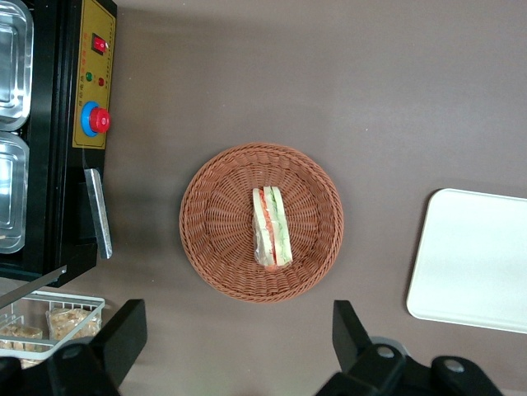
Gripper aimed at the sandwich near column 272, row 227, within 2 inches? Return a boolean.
False
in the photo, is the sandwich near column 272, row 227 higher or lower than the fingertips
Higher.
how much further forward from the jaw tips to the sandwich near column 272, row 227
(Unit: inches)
15.3 inches.
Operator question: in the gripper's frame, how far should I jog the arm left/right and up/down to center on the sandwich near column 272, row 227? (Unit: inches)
Right by 1.0 inches; down by 2.2 inches.
